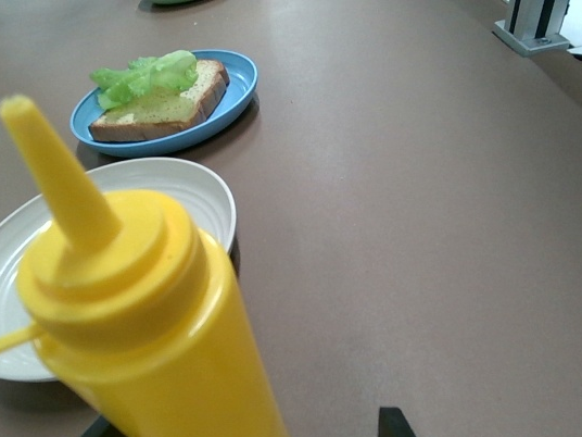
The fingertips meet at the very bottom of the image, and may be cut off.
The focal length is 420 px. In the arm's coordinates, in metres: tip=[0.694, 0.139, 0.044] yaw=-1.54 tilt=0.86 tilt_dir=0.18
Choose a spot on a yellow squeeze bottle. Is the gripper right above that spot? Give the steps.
Yellow squeeze bottle: at (130, 294)
Going straight down, the gripper lands at: (259, 415)
Gap right in the image ≈ -0.001 m
Gap up in the image ≈ -0.017 m, ignoring height (the point only appears above the landing spot because of the viewpoint)
Image right, in the arm's axes = (cos(yaw), sin(yaw)) = (cos(-1.54), sin(-1.54)) = (0.031, -1.000)
Image up, in the arm's axes = (-sin(yaw), cos(yaw)) = (1.000, 0.031)
Move = gap right · image right + gap up · image up = -0.001 · (0.031, -1.000) + (-0.017) · (1.000, 0.031) = (-0.017, 0.000) m
New position = tip + move = (0.694, 0.139) + (-0.017, 0.000) = (0.677, 0.139) m
Length of the move = √((-0.017)² + 0.000²) = 0.017 m
Lined up (within 0.02 m)? 0.017 < 0.02, so yes
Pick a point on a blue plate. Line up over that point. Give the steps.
Blue plate: at (242, 70)
Going straight down, the gripper lands at: (259, 415)
Gap right in the image ≈ -0.040 m
Gap up in the image ≈ 0.404 m
Image right, in the arm's axes = (cos(yaw), sin(yaw)) = (cos(-1.54), sin(-1.54)) = (0.031, -1.000)
Image up, in the arm's axes = (-sin(yaw), cos(yaw)) = (1.000, 0.031)
Move = gap right · image right + gap up · image up = -0.040 · (0.031, -1.000) + 0.404 · (1.000, 0.031) = (0.403, 0.053) m
New position = tip + move = (0.694, 0.139) + (0.403, 0.053) = (1.097, 0.192) m
Length of the move = √(0.403² + 0.053²) = 0.406 m
Already lined up (within 0.02 m)? 0.406 ≥ 0.02, so no
